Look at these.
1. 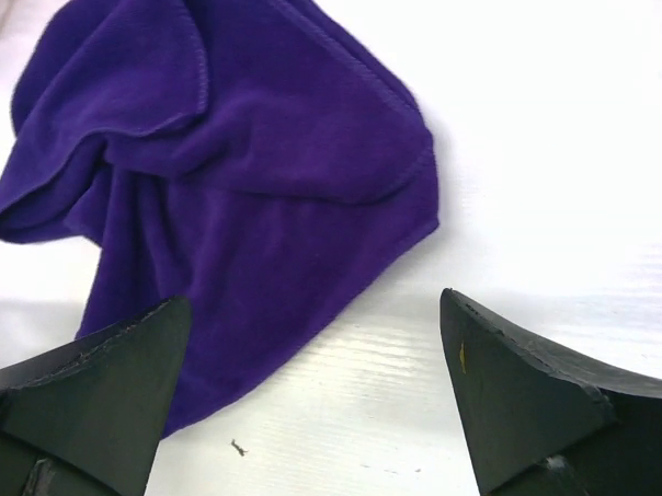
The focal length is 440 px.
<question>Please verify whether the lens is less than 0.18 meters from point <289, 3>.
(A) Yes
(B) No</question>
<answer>B</answer>
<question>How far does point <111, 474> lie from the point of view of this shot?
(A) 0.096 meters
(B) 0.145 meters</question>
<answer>A</answer>
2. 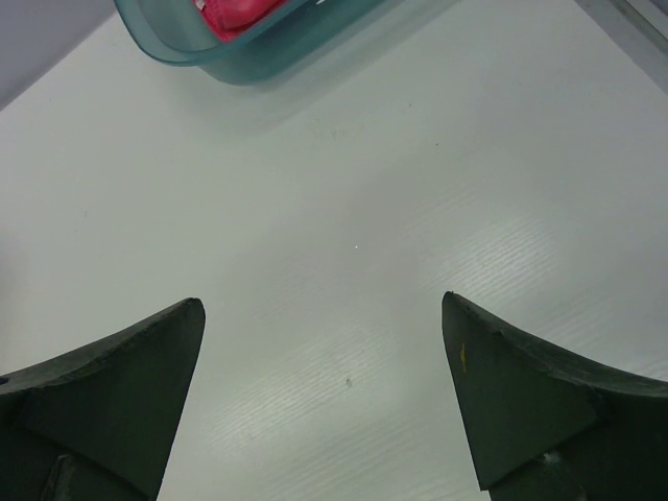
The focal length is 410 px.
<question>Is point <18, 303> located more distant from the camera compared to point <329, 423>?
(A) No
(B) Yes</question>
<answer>B</answer>
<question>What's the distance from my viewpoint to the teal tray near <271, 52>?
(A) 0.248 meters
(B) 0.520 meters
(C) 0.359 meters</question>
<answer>C</answer>
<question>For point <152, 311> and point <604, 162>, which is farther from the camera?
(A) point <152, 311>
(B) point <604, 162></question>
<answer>A</answer>
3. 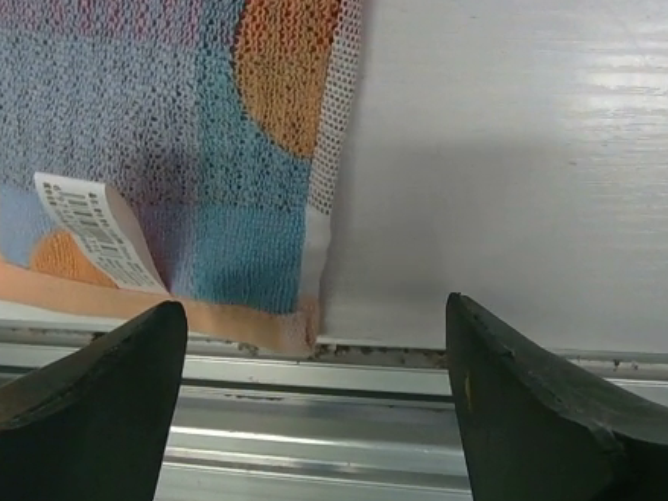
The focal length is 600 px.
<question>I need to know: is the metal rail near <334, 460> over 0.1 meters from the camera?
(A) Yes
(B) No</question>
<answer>A</answer>
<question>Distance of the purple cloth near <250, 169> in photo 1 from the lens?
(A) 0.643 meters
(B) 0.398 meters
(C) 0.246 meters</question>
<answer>C</answer>
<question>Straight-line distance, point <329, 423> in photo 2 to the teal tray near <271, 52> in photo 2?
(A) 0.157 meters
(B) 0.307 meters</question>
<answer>B</answer>
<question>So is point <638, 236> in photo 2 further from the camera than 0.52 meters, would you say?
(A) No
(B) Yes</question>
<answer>A</answer>
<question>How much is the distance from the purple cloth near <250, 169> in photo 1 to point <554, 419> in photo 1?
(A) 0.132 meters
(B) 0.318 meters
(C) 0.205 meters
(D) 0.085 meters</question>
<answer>C</answer>
